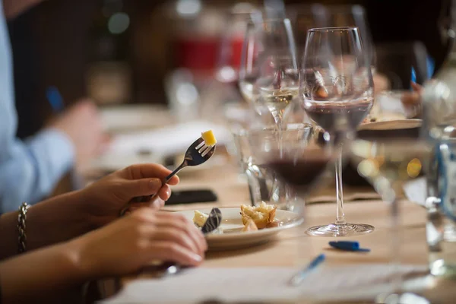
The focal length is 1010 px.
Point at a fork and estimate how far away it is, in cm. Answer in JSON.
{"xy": [189, 160], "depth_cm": 107.4}
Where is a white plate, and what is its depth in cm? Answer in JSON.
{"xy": [247, 236], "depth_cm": 95.8}
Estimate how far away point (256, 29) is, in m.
1.243
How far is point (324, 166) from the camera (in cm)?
88.4
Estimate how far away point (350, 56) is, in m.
0.994
